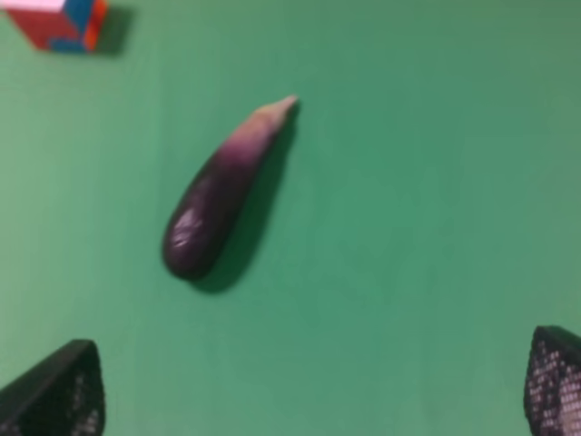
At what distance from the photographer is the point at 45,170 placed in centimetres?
43.8

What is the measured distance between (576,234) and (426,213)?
9.9 centimetres

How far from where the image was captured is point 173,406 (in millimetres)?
362

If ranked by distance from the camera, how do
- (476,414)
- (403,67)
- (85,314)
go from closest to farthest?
1. (476,414)
2. (85,314)
3. (403,67)

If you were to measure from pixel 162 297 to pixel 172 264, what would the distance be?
3.1 centimetres

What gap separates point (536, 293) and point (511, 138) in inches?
4.59

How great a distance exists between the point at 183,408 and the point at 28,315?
0.135 m

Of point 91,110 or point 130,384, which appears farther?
point 91,110

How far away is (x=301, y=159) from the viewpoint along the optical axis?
16.43 inches

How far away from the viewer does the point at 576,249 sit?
37.0 centimetres

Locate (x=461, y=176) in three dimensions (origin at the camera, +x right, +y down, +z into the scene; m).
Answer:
(0.125, -0.033, 0.398)

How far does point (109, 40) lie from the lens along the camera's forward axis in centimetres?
47.5

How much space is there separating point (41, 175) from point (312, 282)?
0.765 ft

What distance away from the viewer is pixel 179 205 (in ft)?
1.252

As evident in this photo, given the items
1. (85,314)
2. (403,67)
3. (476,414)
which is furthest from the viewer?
(403,67)

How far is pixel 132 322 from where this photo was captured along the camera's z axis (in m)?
0.385

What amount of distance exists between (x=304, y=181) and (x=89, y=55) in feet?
0.729

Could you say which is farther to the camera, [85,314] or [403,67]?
[403,67]

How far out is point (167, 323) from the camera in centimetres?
38.2

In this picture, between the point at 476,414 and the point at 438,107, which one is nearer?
the point at 476,414

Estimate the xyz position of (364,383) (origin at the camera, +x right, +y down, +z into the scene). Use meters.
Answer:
(0.049, 0.104, 0.353)

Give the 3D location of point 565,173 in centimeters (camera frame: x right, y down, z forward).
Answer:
(19.5, -3.4, 39.0)

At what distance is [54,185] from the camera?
432mm
